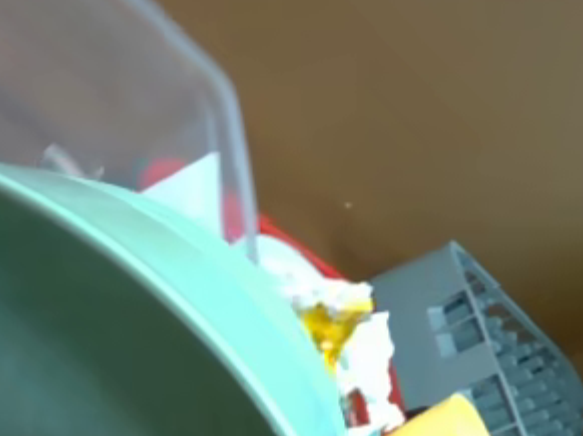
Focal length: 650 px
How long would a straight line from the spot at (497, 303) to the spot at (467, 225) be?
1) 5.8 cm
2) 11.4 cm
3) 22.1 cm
2

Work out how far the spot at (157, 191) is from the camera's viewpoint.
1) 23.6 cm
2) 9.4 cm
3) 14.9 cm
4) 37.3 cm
4

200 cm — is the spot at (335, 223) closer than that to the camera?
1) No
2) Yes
2

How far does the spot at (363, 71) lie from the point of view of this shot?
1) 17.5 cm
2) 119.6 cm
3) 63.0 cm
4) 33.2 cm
3

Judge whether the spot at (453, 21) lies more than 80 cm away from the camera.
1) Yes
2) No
2

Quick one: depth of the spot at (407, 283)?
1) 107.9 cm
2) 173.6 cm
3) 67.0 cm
3

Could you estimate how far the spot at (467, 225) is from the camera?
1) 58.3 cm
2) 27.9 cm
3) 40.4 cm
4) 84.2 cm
4

